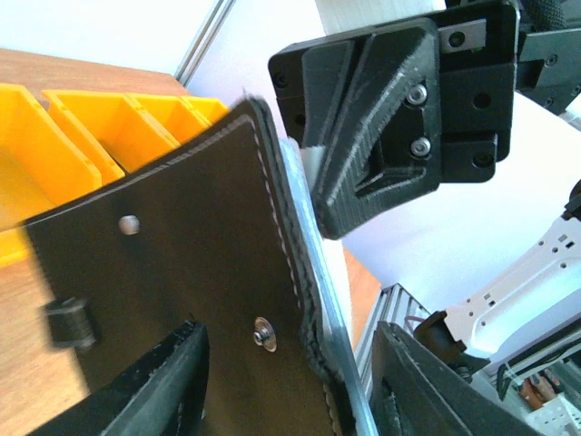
How far in front of the tool tip does the yellow bin at x=45, y=173 sit along the approach axis, ignoring sideways offset, in cm? Leave out the unit. -> 29.1
Identify whether the yellow bin at x=45, y=173 is left or right of the gripper in the image. -> left
